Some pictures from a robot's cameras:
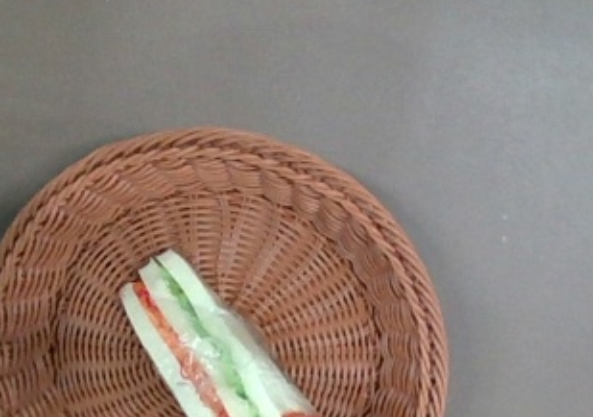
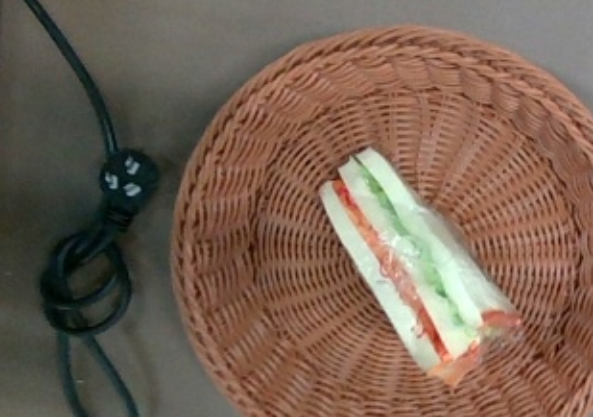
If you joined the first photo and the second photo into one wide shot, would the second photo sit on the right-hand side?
no

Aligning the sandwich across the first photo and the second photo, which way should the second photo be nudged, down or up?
down

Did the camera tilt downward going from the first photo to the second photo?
yes

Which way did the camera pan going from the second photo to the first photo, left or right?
right

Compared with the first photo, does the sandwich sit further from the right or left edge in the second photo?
left

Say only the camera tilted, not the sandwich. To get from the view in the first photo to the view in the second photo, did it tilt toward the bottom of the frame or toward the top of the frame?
toward the bottom of the frame

